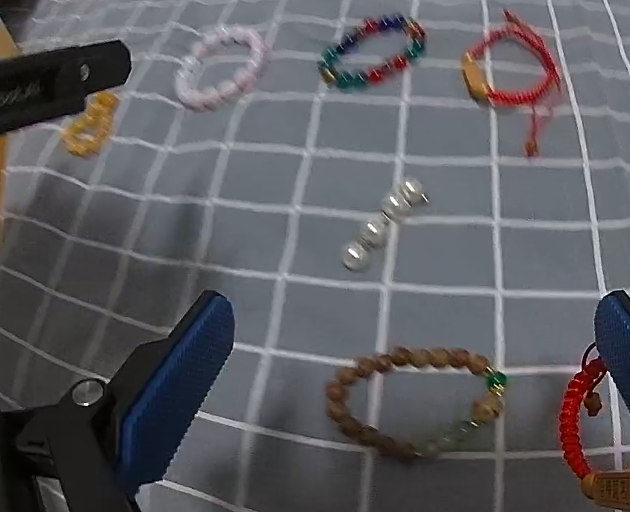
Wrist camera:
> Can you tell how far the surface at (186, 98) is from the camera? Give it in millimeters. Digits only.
282
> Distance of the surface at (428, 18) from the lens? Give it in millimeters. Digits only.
273
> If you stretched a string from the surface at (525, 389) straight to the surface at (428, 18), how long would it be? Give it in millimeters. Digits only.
240
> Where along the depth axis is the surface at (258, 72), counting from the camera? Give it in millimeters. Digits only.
278
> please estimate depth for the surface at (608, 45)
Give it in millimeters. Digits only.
233
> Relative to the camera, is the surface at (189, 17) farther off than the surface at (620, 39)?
Yes
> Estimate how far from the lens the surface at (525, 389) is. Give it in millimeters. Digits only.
168
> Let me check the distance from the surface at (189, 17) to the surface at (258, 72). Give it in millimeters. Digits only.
108
